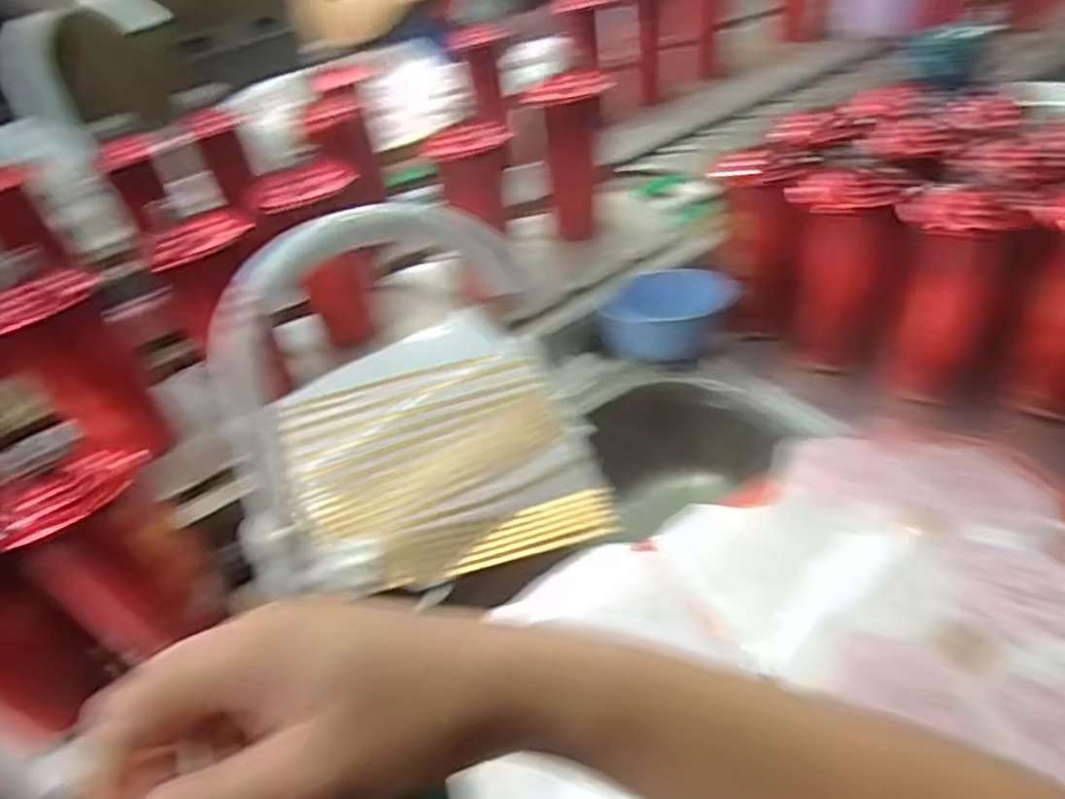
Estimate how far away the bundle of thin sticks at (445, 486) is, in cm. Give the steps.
Edge pixels: (295, 512), (589, 445)
True size ≈ 26.8 cm
Size in pixels = √((589 − 295)² + (512 − 445)²) = 302 px
Focal length ≈ 690 px
Depth = focal length × true size / size in pixels = 690 × 26.8 / 302 = 61.2 cm
